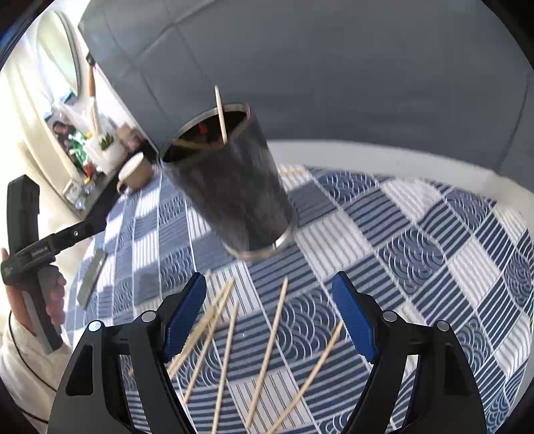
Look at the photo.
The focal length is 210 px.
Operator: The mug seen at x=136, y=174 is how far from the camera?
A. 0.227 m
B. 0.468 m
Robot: B.
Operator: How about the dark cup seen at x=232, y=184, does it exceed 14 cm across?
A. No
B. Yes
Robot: A.
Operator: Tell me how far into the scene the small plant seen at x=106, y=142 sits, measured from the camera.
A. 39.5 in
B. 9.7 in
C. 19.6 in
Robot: C.
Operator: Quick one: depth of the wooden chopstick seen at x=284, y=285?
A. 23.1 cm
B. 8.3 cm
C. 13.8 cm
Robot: A.
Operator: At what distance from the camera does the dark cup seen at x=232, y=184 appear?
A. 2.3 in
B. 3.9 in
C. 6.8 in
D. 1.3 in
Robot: C.
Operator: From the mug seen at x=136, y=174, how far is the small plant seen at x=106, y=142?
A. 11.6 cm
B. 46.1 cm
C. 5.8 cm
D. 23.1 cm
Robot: D.
